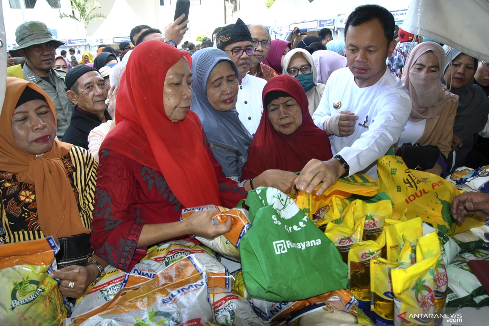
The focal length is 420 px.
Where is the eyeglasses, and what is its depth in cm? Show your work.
Position in the image: (241, 51)
Endpoints: (224, 50), (256, 51)
Size in the image = sqrt((256 - 224)**2 + (51 - 50)**2) = 32 px
Actual size ~ 16.0 cm
Distance = focal length * actual size / size in the image = 420 * 16.0 / 32 = 210.0 cm
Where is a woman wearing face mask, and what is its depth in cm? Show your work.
Position in the image: (428, 102)
Endpoints: (424, 42), (437, 174)
Size in the image = sqrt((437 - 424)**2 + (174 - 42)**2) = 133 px
Actual size ~ 67.0 cm
Distance = focal length * actual size / size in the image = 420 * 67.0 / 133 = 211.6 cm
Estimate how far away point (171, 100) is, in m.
1.40
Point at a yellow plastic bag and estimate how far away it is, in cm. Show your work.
Position in the image: (421, 195)
Endpoints: (378, 166), (471, 227)
Size in the image = sqrt((471 - 378)**2 + (227 - 166)**2) = 111 px
Actual size ~ 36.5 cm
Distance = focal length * actual size / size in the image = 420 * 36.5 / 111 = 138.1 cm
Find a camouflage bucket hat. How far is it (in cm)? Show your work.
Position in the image: (32, 36)
Endpoints: (15, 40), (63, 42)
Size in the image = sqrt((63 - 15)**2 + (42 - 40)**2) = 48 px
Actual size ~ 31.7 cm
Distance = focal length * actual size / size in the image = 420 * 31.7 / 48 = 277.4 cm
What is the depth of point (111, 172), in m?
1.26
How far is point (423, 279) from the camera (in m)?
0.99
